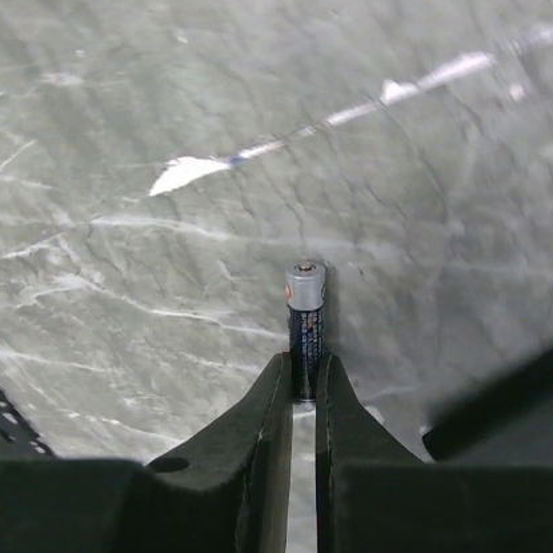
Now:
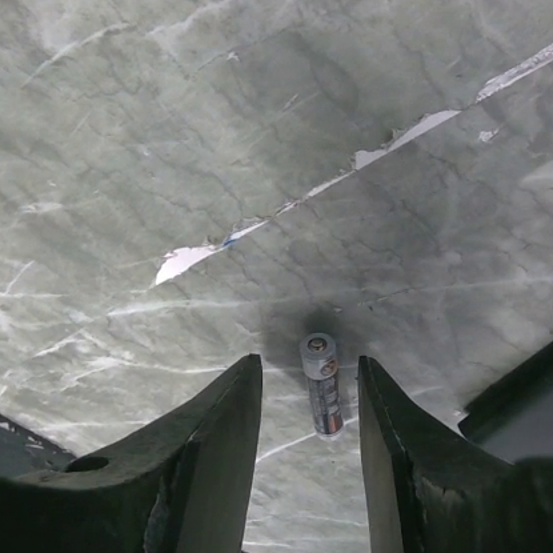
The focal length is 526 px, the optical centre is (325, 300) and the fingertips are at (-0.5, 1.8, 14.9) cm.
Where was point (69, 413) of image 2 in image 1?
[16, 339]
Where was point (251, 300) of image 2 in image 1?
[241, 235]
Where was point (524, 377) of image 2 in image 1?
[503, 393]
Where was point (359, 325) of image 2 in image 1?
[344, 291]
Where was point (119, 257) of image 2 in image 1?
[122, 155]
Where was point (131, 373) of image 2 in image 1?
[94, 301]
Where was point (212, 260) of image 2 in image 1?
[214, 178]
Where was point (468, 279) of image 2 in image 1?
[467, 257]
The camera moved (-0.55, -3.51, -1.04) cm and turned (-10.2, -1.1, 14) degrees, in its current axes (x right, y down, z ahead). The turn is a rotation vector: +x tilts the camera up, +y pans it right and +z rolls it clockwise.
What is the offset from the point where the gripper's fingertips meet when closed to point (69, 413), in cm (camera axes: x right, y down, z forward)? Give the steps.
Match in image 1: (16, 339)
Lens distortion: small
Without the rotation = (16, 339) rotated by (10.2, 1.1, -14) degrees = (39, 317)
Disparity in y = 317 - 413 = -96 px
Pixels from centre = 317 - 300 = 17 px
Depth = (focal length · move down - pixels from centre · move ahead) / disparity = (526 · (-3.51) - 17 · (-1.04)) / (-96) = (-1846.26 - (-17.68)) / (-96) = -1828.58 / (-96) = 19.0 cm
Right of the camera = (x - centre x) · depth / focal length = (69 - 325) · 19.0 / 526 = -9.2 cm
Down from the camera = (y - centre y) · depth / focal length = (413 - 300) · 19.0 / 526 = 4.1 cm
Offset = (right, down, depth) - fingertips = (-9.2, 4.1, 19.0) - (-0.5, 1.8, 14.9) = (-8.7, 2.3, 4.1) cm
Between the fingers? no
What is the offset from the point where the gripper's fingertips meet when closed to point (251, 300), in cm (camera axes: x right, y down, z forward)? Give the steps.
Match in image 1: (241, 235)
Lens distortion: small
Without the rotation = (241, 235) rotated by (10.2, 1.1, -14) degrees = (223, 160)
Disparity in y = 160 - 300 = -140 px
Pixels from centre = 160 - 300 = -140 px
Depth = (focal length · move down - pixels from centre · move ahead) / disparity = (526 · (-3.51) - (-140) · (-1.04)) / (-140) = (-1846.26 - 145.6) / (-140) = -1991.86 / (-140) = 14.2 cm
Right of the camera = (x - centre x) · depth / focal length = (251 - 325) · 14.2 / 526 = -2.0 cm
Down from the camera = (y - centre y) · depth / focal length = (300 - 300) · 14.2 / 526 = 0.0 cm
Offset = (right, down, depth) - fingertips = (-2.0, 0.0, 14.2) - (-0.5, 1.8, 14.9) = (-1.5, -1.8, -0.7) cm
Between the fingers? maybe
